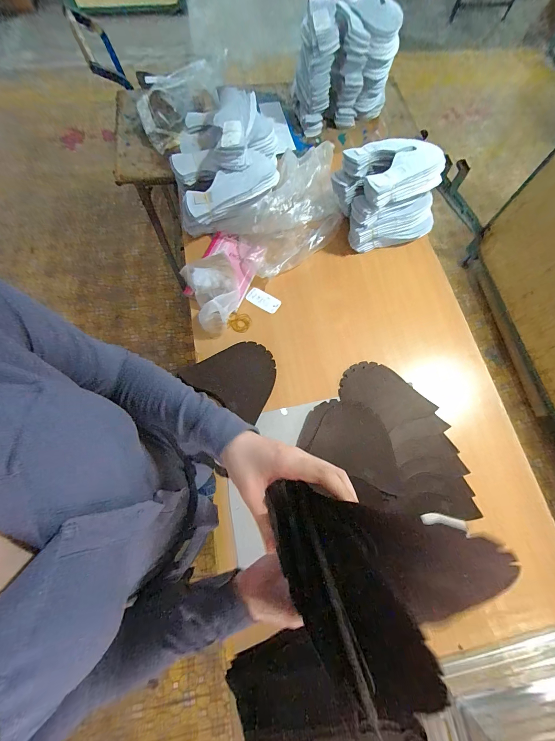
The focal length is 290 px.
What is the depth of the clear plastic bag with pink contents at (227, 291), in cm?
87.2
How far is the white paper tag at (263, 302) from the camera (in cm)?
89.9
